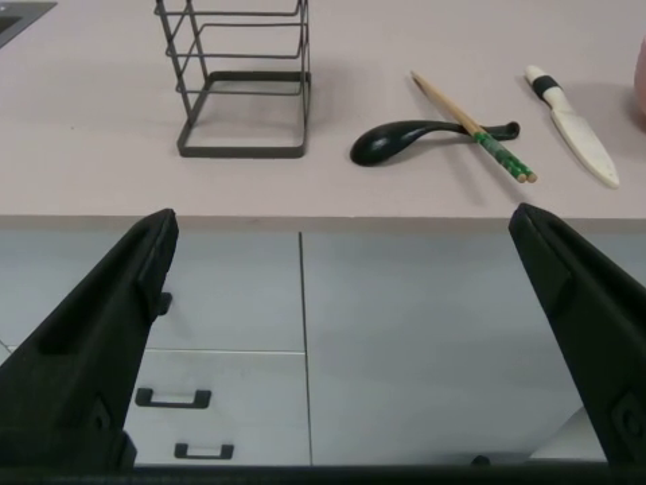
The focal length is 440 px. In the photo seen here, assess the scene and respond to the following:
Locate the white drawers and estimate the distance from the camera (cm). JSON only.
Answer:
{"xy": [225, 350], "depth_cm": 51.7}

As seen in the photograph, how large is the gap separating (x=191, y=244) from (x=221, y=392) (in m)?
0.298

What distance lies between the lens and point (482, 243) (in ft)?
1.232

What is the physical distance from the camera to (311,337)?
1.602 ft

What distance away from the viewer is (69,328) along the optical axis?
84 millimetres

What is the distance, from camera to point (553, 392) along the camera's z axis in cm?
58.9

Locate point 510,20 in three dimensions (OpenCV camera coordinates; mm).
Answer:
(273, -323, 649)

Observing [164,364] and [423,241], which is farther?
[164,364]

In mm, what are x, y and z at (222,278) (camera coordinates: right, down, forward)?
(-96, 34, 417)

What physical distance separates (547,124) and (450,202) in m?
0.171

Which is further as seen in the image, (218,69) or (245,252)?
(218,69)

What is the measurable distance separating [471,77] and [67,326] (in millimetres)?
526

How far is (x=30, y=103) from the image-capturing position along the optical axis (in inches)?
18.82

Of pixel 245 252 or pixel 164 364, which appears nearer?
pixel 245 252

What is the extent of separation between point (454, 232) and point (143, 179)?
0.869 ft

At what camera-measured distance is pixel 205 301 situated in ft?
1.461

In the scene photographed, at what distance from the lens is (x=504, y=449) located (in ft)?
2.489

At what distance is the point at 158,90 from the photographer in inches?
19.39
